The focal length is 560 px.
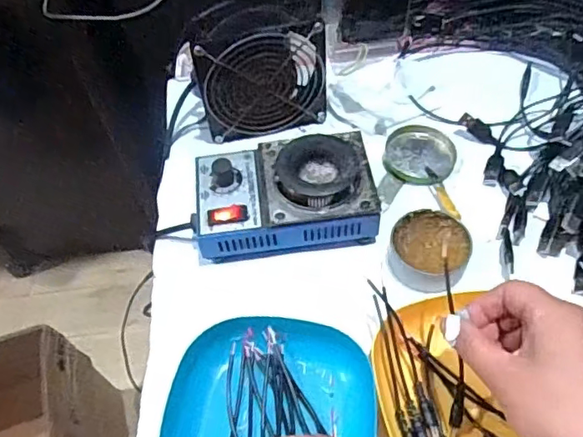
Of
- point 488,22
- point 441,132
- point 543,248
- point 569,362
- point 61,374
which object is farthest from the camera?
point 61,374

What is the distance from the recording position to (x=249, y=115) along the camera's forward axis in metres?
0.539

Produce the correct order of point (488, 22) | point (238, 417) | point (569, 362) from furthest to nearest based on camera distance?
point (488, 22) → point (238, 417) → point (569, 362)

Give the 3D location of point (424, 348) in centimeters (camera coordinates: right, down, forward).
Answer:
(9.7, 9.5, 40.5)

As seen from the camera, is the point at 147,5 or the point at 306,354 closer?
the point at 306,354

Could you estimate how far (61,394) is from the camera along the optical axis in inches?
27.51

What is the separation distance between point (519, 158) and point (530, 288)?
22.7cm

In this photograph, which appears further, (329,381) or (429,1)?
(429,1)

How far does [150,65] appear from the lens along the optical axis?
738 mm

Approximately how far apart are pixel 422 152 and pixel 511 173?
0.082 meters

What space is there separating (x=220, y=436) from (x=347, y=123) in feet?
1.064

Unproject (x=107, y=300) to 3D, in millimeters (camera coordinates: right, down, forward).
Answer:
(-332, 148, 1000)

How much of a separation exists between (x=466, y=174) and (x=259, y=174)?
19.6 cm

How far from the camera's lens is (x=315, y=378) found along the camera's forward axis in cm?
40.6

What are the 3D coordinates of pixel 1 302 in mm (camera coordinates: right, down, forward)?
(-555, 160, 1062)

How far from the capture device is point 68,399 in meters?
0.711

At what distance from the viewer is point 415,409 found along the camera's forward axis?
15.07 inches

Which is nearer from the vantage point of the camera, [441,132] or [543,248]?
[543,248]

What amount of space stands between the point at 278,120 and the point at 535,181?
0.246 metres

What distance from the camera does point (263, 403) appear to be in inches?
15.61

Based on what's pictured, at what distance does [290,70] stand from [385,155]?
0.395 ft

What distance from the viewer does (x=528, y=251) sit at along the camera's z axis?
1.514ft

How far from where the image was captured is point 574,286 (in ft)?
1.439
